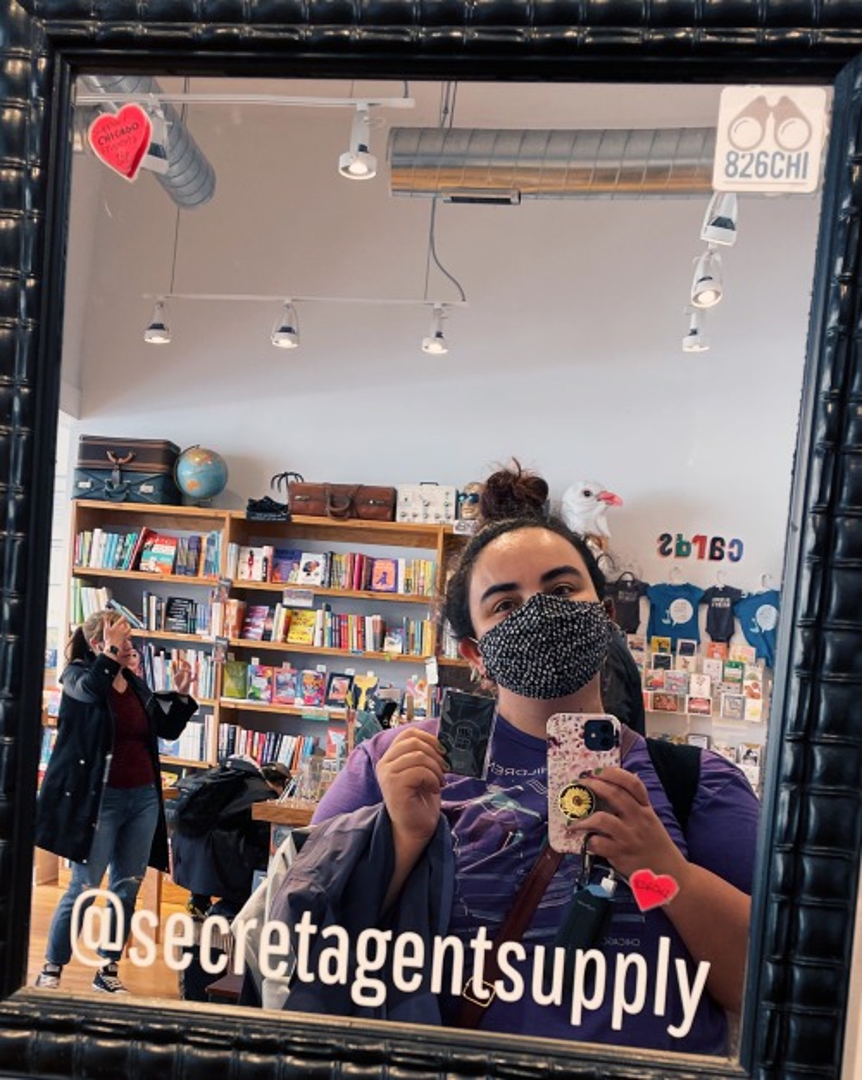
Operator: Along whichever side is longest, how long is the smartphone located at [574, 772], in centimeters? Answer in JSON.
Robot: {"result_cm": 15.0}
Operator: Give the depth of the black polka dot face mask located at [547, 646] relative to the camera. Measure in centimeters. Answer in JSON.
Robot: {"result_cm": 135.2}
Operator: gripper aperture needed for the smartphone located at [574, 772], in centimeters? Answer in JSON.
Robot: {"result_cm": 7.4}
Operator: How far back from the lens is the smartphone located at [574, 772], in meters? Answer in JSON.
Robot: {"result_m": 1.351}
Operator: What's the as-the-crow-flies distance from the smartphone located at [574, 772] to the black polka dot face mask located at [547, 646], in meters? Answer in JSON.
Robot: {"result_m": 0.139}
